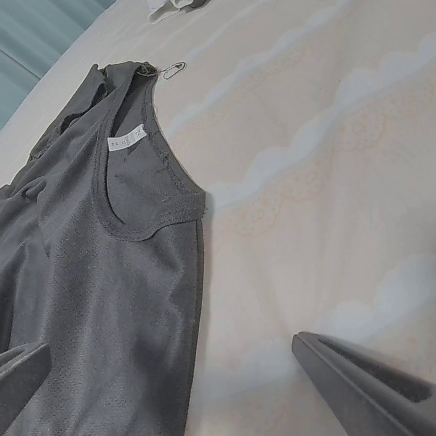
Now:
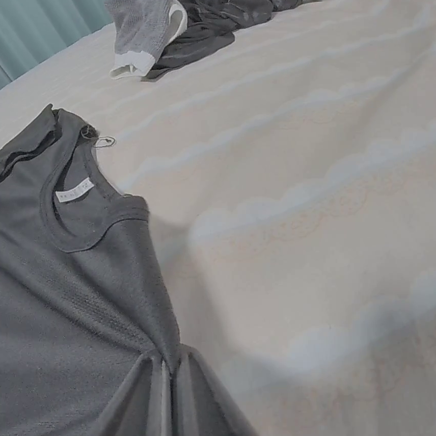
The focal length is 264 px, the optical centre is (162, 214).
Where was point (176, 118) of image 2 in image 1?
[250, 21]
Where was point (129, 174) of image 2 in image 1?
[220, 82]
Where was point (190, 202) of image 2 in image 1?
[316, 78]
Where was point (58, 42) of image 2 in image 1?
[76, 28]
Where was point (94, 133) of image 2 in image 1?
[153, 69]
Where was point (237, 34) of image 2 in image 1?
out of view
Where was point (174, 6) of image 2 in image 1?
out of view
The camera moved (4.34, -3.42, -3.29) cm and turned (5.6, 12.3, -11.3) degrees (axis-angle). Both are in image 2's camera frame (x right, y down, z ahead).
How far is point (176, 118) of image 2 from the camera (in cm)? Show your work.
In image 1: (250, 21)
Lens distortion: too large to triangulate
Depth ≈ 23.4 cm
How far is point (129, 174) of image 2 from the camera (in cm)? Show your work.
In image 1: (220, 82)
Lens distortion: too large to triangulate
Depth ≈ 20.8 cm
